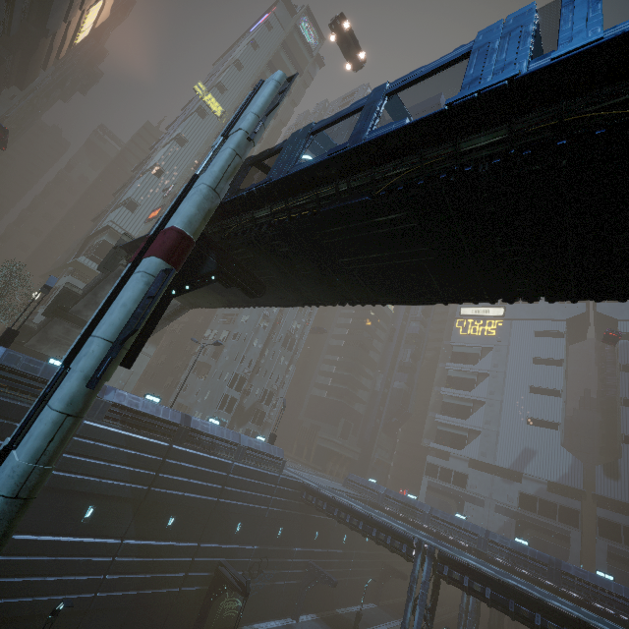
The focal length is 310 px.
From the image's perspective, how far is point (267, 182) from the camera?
8836mm

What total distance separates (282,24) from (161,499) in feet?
241

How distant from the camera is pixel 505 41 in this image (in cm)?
621

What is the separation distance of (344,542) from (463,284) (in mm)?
41020

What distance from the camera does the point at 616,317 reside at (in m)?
57.6

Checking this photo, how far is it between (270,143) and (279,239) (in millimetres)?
52777

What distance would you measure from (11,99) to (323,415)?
265ft

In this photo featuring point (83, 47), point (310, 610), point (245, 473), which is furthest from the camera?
point (83, 47)

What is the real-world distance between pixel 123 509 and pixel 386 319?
209ft

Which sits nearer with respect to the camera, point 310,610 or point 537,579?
point 537,579

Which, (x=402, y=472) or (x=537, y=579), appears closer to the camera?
(x=537, y=579)

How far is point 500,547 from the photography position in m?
32.0

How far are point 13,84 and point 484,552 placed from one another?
85.1 metres

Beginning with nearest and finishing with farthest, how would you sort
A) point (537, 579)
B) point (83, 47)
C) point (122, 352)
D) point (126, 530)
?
point (122, 352) → point (126, 530) → point (537, 579) → point (83, 47)

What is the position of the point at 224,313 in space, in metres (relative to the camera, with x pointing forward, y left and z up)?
(51.97, 14.86, 0.24)

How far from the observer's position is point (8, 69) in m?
40.6

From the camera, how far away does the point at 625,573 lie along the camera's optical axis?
140 ft

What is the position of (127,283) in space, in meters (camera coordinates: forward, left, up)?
(8.85, 5.27, 0.87)

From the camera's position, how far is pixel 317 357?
2793 inches

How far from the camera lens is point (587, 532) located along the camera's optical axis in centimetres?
7838

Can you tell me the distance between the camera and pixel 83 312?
68.2ft

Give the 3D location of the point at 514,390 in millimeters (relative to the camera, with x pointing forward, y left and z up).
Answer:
(61188, -38911, -14819)

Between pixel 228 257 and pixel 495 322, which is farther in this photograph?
pixel 495 322
